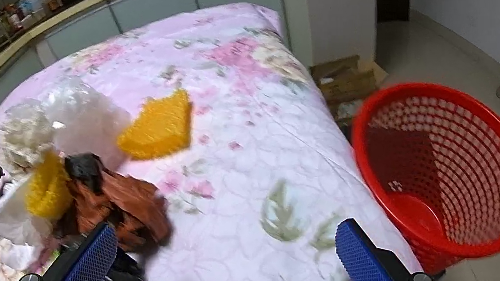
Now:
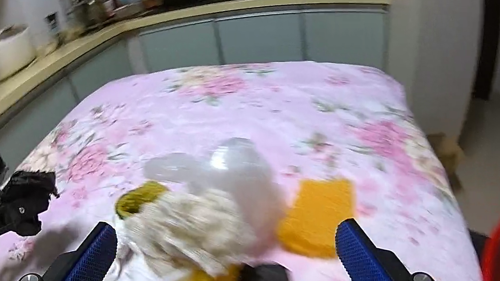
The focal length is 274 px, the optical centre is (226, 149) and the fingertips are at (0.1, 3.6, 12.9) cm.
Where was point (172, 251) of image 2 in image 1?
[16, 158]
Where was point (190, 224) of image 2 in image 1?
[13, 129]
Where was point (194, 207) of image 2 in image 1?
[15, 116]
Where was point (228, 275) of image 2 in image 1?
[46, 164]
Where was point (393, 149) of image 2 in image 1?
[240, 58]
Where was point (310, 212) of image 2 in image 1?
[147, 123]
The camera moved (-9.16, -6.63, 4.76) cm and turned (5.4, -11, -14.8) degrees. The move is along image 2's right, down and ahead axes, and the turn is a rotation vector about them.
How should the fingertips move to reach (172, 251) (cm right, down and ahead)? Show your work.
In image 1: (16, 158)
Lens distortion: too large to triangulate
Estimated depth ≈ 13.6 cm
Right of the camera ≈ -2.8 cm
Down from the camera ≈ 5.4 cm
From the fingertips = (right, down, depth) - fingertips = (-2.8, 5.4, 13.6) - (0.1, 3.6, 12.9) = (-2.9, 1.8, 0.7) cm
Between the fingers? no
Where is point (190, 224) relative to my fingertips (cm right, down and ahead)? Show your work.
In image 1: (13, 129)
Lens distortion: too large to triangulate
Estimated depth ≈ 12.8 cm
Right of the camera = (x - centre x) * depth / focal length = (190 - 226) * 12.8 / 274 = -1.7 cm
Down from the camera = (y - centre y) * depth / focal length = (224 - 149) * 12.8 / 274 = 3.5 cm
From the fingertips = (right, down, depth) - fingertips = (-1.7, 3.5, 12.8) - (0.1, 3.6, 12.9) = (-1.8, -0.1, -0.1) cm
Between the fingers? yes
